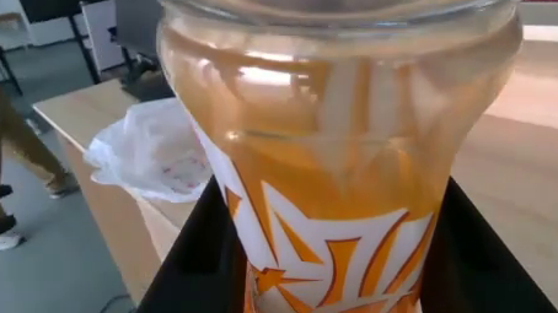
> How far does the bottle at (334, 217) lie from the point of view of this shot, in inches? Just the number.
2.9
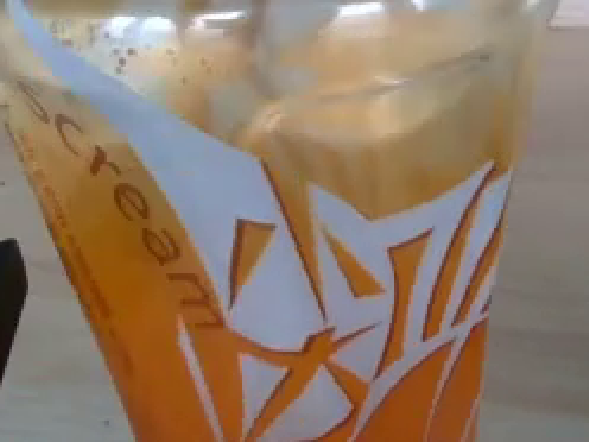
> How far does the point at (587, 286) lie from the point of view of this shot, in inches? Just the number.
9.6
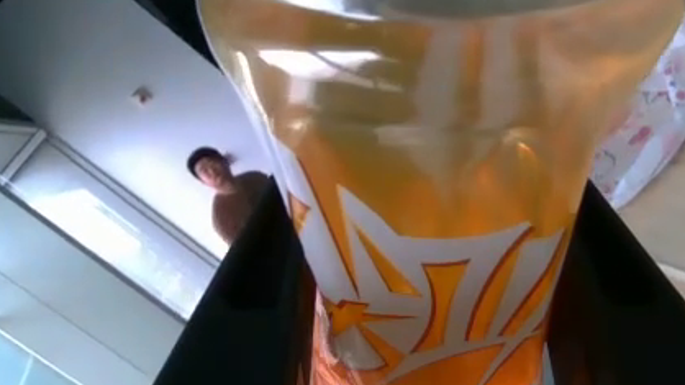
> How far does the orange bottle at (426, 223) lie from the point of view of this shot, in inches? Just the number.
2.9
